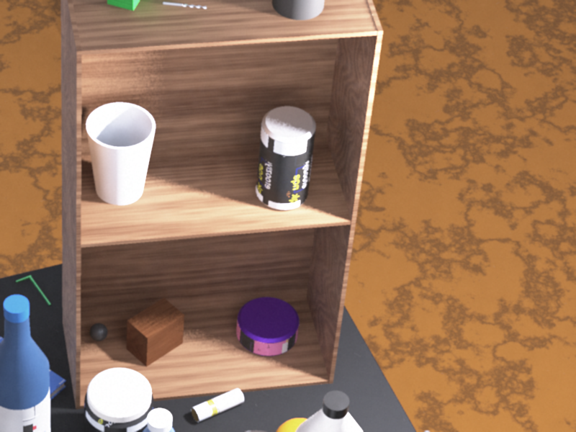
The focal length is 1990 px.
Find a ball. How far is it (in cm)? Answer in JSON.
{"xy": [98, 332], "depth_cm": 269.9}
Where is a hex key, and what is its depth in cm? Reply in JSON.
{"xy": [36, 286], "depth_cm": 278.3}
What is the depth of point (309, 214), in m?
2.485
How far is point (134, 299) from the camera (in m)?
2.739
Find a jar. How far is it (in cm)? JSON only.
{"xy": [117, 402], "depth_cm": 251.9}
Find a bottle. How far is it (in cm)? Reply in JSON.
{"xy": [22, 374], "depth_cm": 240.3}
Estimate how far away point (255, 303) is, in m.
2.741
